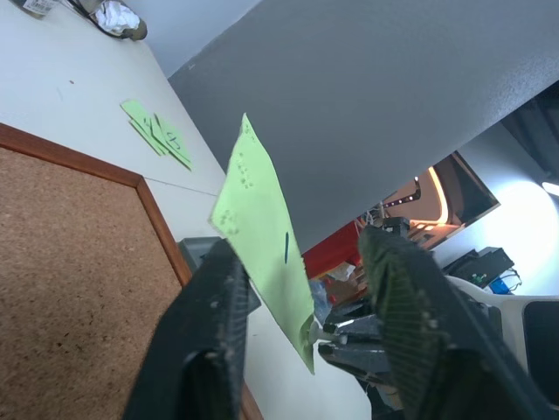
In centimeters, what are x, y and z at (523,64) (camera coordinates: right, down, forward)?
(55.4, -33.7, 76.8)

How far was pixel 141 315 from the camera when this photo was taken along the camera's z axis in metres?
0.203

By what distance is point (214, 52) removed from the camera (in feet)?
2.753

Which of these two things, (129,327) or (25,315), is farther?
(129,327)

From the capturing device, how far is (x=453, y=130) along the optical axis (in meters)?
0.813

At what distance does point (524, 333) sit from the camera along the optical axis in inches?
5.88

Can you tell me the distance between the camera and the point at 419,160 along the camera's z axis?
83.5cm

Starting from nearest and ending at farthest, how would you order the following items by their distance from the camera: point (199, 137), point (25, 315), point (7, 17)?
point (25, 315)
point (7, 17)
point (199, 137)

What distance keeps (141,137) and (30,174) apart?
22.8 cm

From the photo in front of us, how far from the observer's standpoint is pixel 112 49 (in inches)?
20.29

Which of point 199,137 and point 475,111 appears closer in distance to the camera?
point 199,137

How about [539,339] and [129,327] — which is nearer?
[539,339]

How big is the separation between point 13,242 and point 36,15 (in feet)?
1.090

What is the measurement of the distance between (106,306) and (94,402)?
0.168 feet

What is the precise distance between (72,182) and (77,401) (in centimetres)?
14.3

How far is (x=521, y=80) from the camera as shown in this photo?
775 mm

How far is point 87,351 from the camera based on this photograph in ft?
0.519

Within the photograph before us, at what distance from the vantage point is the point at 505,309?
162 mm

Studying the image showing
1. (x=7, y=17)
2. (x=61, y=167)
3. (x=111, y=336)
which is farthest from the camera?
(x=7, y=17)

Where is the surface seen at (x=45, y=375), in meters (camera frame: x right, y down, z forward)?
(-0.095, 0.066, 0.136)

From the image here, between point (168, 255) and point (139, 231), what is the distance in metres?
0.031

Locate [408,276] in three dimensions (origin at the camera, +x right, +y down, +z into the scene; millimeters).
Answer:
(27, 14, 73)
